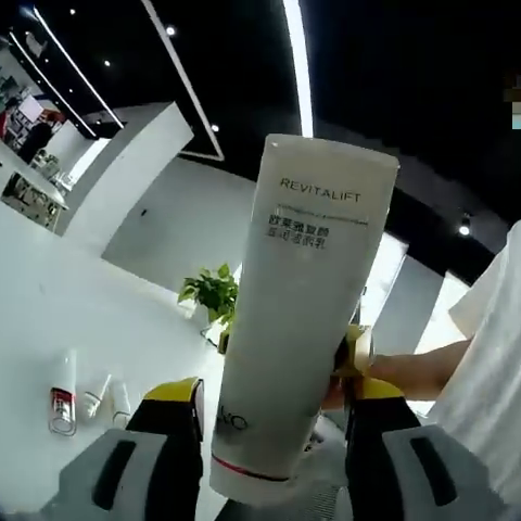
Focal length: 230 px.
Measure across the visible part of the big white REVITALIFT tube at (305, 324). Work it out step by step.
Real span ~ 4.0 cm
Endpoints: (236, 310), (343, 333)
Apparent span = sqrt((343 - 236)**2 + (333 - 310)**2) = 109 px
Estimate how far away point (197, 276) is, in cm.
276.6
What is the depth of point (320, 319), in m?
0.077
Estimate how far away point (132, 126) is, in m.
2.029
